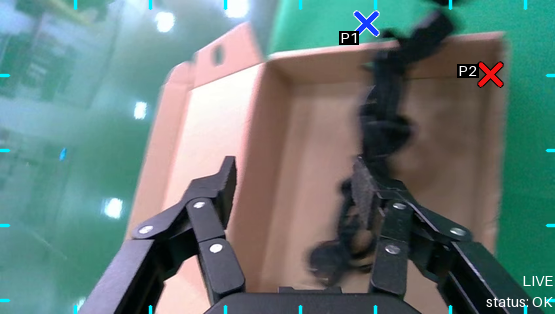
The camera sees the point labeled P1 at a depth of 0.299 m.
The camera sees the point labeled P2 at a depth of 0.221 m.
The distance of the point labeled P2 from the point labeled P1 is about 0.132 m.
